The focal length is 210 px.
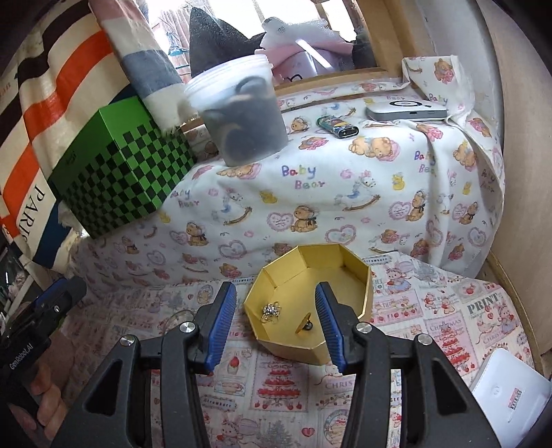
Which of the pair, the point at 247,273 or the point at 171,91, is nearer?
the point at 171,91

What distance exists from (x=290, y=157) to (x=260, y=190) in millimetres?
43

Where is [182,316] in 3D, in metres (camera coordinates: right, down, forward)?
(-0.133, 0.119, 0.262)

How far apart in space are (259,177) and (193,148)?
165 millimetres

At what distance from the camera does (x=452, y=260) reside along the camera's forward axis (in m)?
0.242

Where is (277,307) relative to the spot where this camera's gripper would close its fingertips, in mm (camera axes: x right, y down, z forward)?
(0, 48, 99)

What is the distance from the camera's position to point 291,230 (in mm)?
236

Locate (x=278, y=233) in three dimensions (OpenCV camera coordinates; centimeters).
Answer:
(0.3, 0.1, 24.0)

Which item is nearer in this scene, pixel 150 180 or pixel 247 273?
pixel 150 180

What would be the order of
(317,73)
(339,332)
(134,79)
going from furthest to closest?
1. (317,73)
2. (134,79)
3. (339,332)

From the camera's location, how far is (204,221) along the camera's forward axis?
235mm

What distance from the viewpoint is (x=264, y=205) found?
0.715 feet

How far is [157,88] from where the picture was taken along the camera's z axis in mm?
170

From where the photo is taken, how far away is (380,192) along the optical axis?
18.6 cm

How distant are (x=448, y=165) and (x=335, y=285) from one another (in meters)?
0.180

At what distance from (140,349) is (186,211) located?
0.612ft

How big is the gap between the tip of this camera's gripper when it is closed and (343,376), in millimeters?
107

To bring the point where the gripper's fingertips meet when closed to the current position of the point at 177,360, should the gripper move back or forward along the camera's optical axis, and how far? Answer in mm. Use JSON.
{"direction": "back", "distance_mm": 73}

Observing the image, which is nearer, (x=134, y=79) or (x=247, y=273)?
(x=134, y=79)

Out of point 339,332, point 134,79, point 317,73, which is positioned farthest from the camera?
point 317,73

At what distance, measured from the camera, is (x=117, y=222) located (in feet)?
0.711

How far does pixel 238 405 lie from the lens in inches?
5.81

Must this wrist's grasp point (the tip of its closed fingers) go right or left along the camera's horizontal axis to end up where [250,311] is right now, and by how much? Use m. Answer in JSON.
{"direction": "left", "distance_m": 0.027}

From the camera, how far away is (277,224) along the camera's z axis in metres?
0.233

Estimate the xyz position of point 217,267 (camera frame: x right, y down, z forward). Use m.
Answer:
(-0.081, 0.049, 0.285)

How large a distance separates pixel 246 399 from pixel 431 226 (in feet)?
0.894

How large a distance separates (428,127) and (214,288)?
13.00 inches
